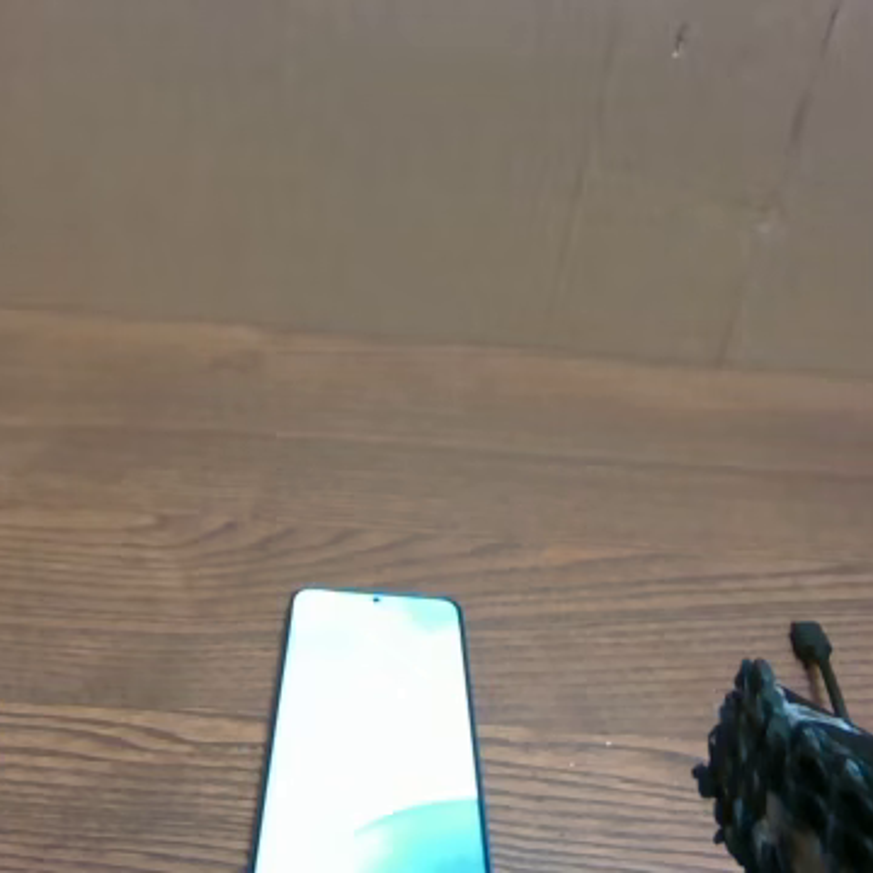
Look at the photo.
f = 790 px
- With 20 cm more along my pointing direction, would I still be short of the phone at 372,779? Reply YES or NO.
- NO
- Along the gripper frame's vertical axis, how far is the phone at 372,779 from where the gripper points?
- down: 15.1 cm
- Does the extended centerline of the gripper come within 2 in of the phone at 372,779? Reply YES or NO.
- NO
